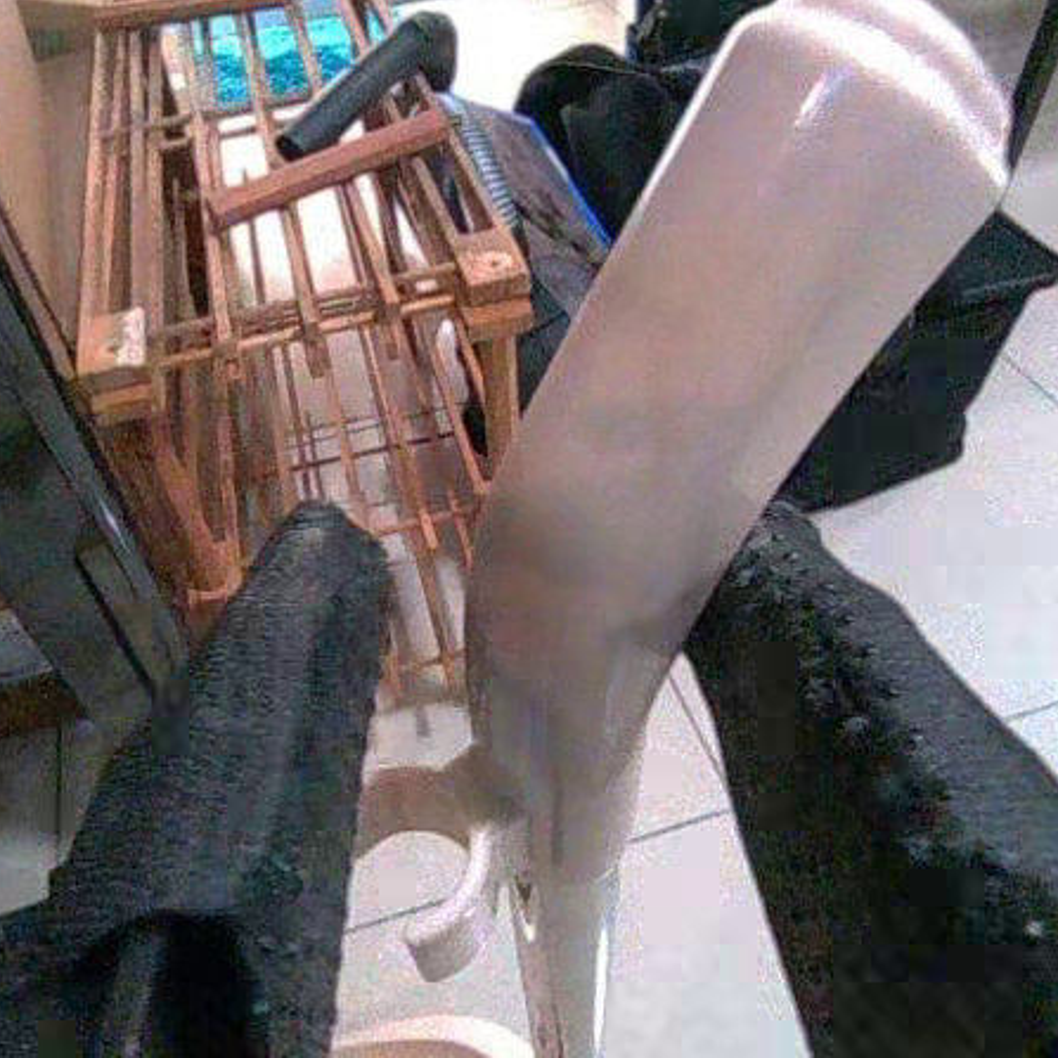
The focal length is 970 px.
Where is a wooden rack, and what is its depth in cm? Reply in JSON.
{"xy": [294, 323], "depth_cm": 54.4}
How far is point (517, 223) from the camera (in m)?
0.766
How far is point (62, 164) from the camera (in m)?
0.775
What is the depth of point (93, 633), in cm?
58.1
